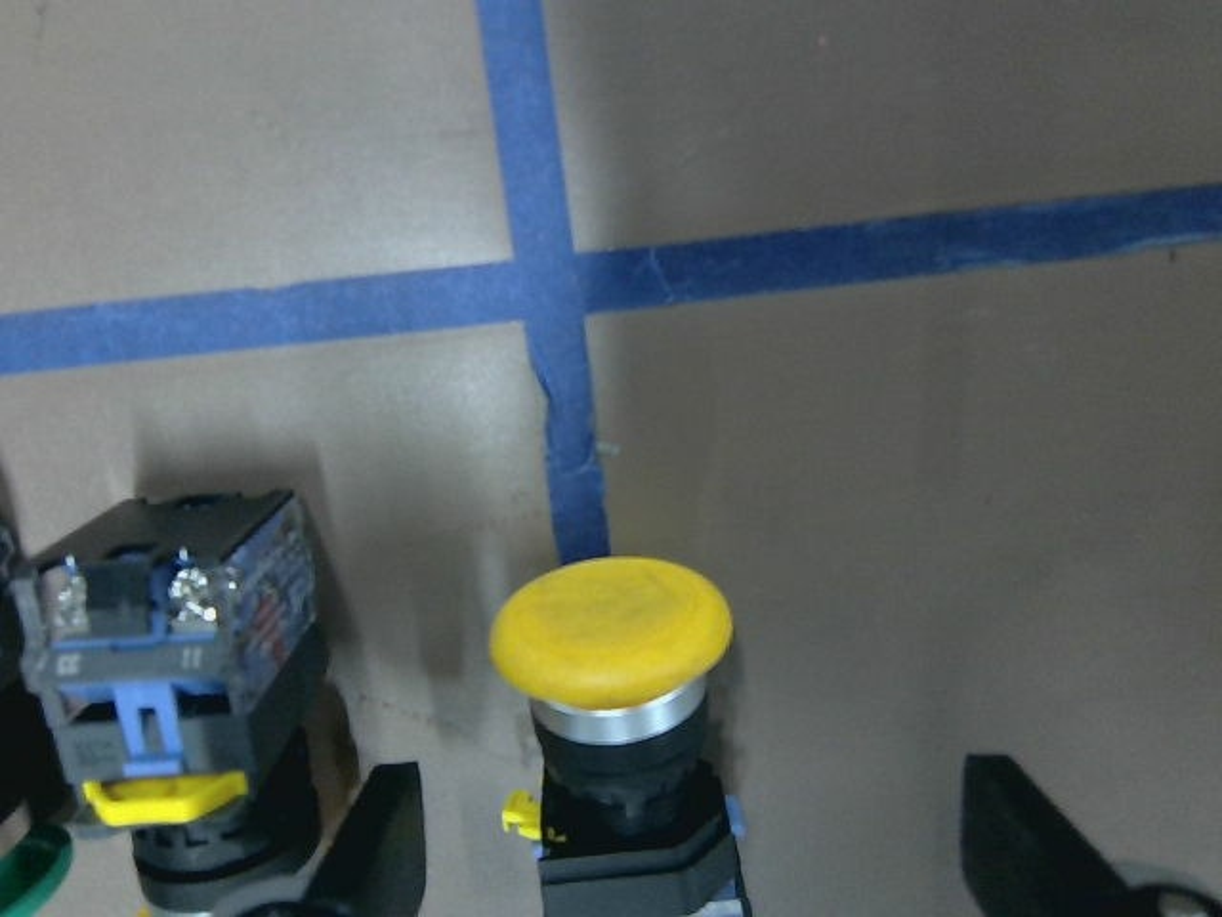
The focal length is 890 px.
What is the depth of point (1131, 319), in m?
0.15
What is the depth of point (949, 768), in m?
0.18
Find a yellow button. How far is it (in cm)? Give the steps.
Position in the image: (613, 631)
Edge pixels: (492, 641), (730, 624)
Apparent span = √((730 - 492)² + (641 - 624)²) = 239 px
Real span ≈ 3.8 cm
Depth = focal length · real span / apparent span = 890 · 3.8 / 239 = 14.2 cm
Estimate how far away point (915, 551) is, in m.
0.16
